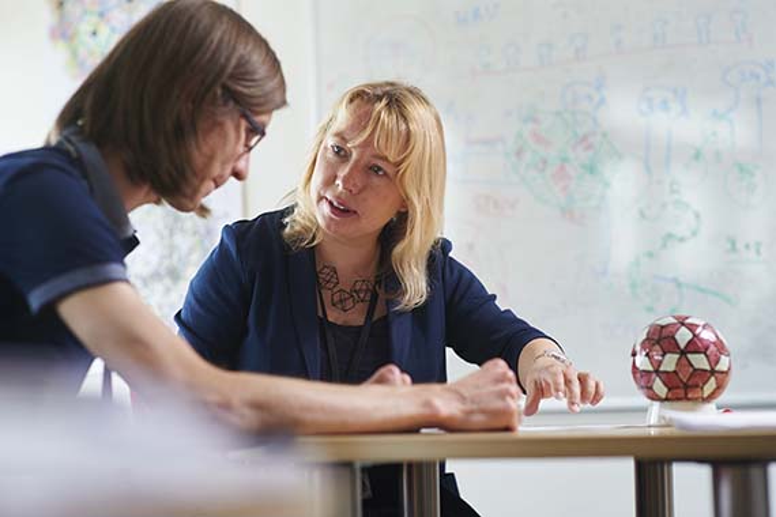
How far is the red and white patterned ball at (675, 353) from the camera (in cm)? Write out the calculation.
Edge pixels: (631, 359), (731, 359)
Real size ≈ 11.4 cm
Size in pixels = 731 − 631 = 100 px
Focal length ≈ 1580 px
Depth = focal length × real size ÷ size in pixels = 1580 × 11.4 ÷ 100 = 180.1 cm
